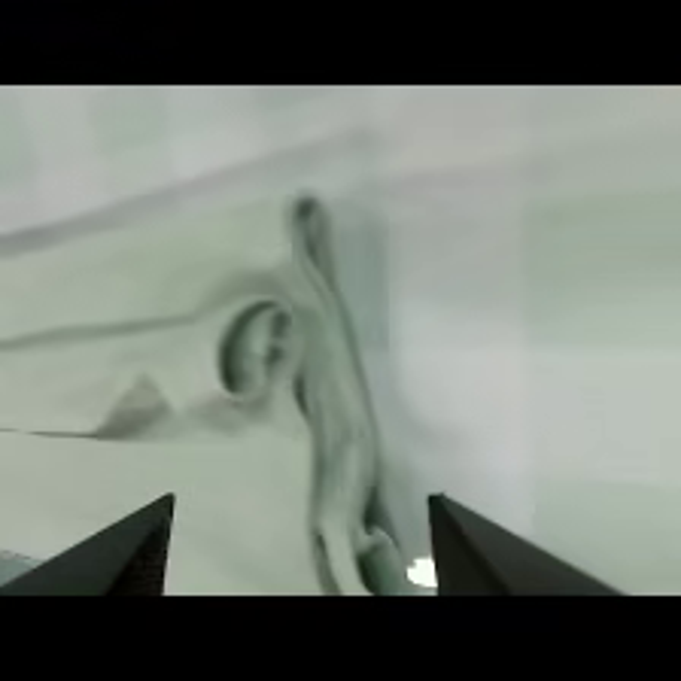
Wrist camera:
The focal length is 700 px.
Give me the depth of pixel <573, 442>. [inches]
8 inches

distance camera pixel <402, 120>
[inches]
8 inches

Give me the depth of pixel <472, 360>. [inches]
8 inches

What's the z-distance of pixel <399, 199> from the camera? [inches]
8 inches

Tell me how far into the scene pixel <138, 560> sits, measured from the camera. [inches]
6 inches

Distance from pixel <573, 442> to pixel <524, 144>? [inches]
3 inches

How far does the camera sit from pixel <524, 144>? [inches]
7 inches

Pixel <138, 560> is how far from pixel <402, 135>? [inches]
5 inches

